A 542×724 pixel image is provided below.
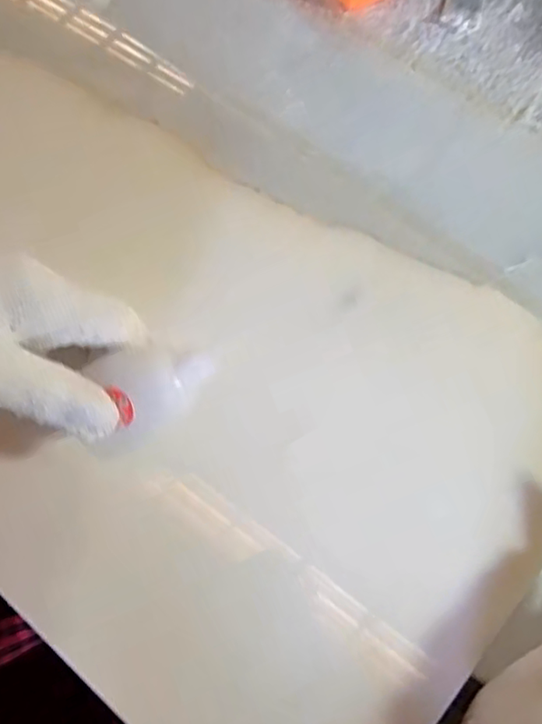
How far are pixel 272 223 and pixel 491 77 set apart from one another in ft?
0.660

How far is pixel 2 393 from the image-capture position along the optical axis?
232 millimetres

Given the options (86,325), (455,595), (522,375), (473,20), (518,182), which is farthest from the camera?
(473,20)

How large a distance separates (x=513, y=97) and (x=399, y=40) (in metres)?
0.091

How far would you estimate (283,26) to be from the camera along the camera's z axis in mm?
428

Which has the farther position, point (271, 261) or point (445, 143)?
point (445, 143)

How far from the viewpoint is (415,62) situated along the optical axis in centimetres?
42.5

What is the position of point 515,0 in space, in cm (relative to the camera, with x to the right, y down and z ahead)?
(18.0, -26.6, 44.9)

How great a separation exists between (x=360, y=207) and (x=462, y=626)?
24.9 cm

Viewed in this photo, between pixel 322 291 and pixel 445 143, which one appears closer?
pixel 322 291

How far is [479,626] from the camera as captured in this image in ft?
0.947

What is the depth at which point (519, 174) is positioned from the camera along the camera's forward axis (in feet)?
1.283

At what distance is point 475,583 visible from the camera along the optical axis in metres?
0.296

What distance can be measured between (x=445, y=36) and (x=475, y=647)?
405 millimetres

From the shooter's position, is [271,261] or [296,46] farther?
[296,46]

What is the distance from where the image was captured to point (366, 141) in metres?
0.395

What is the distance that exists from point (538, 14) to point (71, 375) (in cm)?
43.0

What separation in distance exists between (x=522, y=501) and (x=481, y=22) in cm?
34.6

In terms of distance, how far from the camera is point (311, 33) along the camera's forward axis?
42.6 centimetres

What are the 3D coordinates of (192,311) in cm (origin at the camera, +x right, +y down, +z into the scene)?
(-4.5, -2.9, 33.5)

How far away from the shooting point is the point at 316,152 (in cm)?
39.0

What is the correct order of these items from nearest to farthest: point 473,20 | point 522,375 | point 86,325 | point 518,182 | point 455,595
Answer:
point 86,325 → point 455,595 → point 522,375 → point 518,182 → point 473,20

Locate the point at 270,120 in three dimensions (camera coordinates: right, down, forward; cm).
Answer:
(-0.1, -16.1, 39.8)
